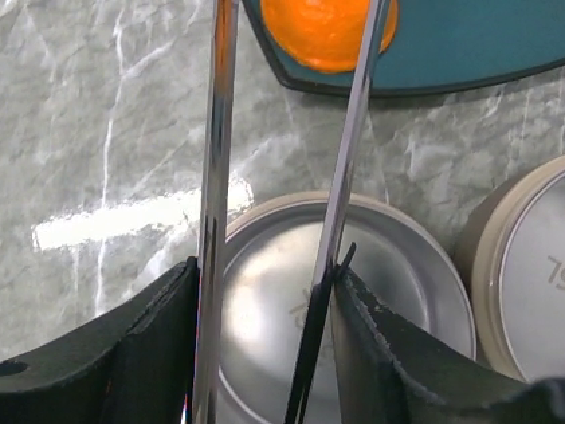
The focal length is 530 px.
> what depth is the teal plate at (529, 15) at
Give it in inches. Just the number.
9
